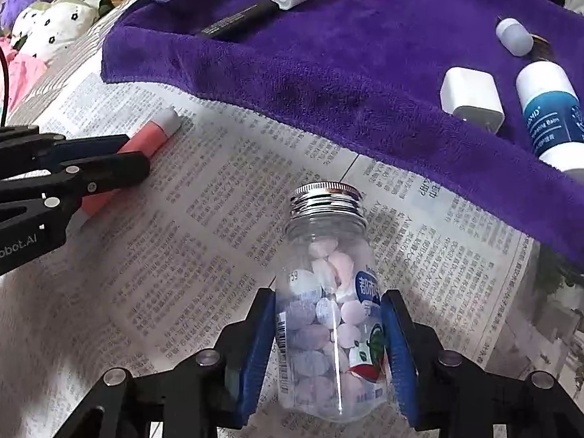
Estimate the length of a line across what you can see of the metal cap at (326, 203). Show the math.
Physical size ≈ 2.7 cm
Endpoints: (290, 205), (361, 203)
Size in pixels = √((361 − 290)² + (205 − 203)²) = 71 px
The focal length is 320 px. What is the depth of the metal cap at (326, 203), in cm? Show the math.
Depth = focal length × physical size ÷ size in pixels = 320 × 2.7 ÷ 71 = 12.2 cm
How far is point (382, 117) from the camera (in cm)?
13.0
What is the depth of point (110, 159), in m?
0.129
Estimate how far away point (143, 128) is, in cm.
15.4
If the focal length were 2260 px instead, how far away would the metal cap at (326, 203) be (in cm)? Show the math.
Depth = focal length × physical size ÷ size in pixels = 2260 × 2.7 ÷ 71 = 85.9 cm
